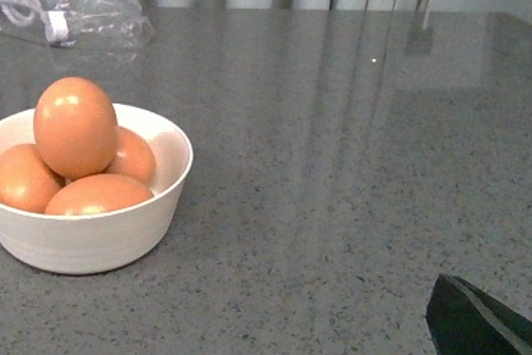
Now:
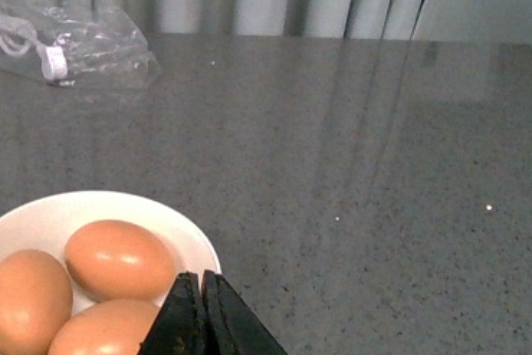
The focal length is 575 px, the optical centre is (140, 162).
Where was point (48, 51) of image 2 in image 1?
[50, 15]
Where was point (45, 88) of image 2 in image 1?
[48, 49]
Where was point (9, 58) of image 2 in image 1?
[15, 26]
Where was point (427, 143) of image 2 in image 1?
[399, 87]
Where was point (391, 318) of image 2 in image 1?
[350, 210]
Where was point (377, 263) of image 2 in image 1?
[341, 172]
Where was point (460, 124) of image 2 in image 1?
[432, 73]
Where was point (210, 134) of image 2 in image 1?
[198, 82]
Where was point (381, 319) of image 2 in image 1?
[340, 210]
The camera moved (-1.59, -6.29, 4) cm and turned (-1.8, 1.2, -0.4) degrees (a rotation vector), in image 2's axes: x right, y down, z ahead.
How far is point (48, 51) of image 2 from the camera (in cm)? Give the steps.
In image 1: (50, 15)
Lens distortion: small
Corrected for the turn = (50, 15) rotated by (1.8, -1.2, 0.4) degrees = (38, -6)
Shift in y = -6 - 51 = -57 px
Pixels from centre = -6 - 162 = -168 px
Depth = (focal length × move down - pixels from centre × move ahead) / shift = (575 × (-6.29) - (-168) × 4) / (-57) = (-3616.75 - (-672)) / (-57) = -2944.75 / (-57) = 51.7 cm
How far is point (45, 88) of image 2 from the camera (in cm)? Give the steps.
In image 1: (48, 49)
Lens distortion: small
Corrected for the turn = (48, 49) rotated by (1.8, -1.2, 0.4) degrees = (36, 29)
Shift in y = 29 - 88 = -59 px
Pixels from centre = 29 - 162 = -133 px
Depth = (focal length × move down - pixels from centre × move ahead) / shift = (575 × (-6.29) - (-133) × 4) / (-59) = (-3616.75 - (-532)) / (-59) = -3084.75 / (-59) = 52.3 cm
